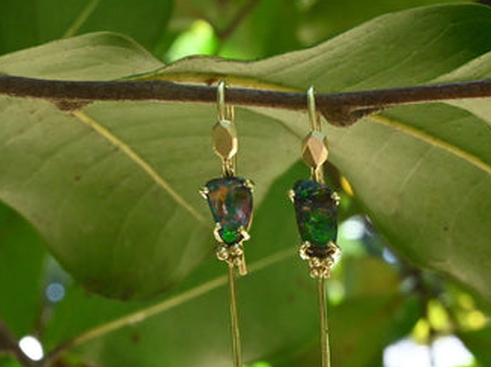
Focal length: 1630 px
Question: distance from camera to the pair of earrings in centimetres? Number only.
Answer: 21.3

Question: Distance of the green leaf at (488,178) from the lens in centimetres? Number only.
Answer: 24.1

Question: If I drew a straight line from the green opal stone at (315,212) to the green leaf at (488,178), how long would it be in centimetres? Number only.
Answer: 4.0

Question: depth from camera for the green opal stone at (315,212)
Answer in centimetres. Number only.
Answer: 21.1

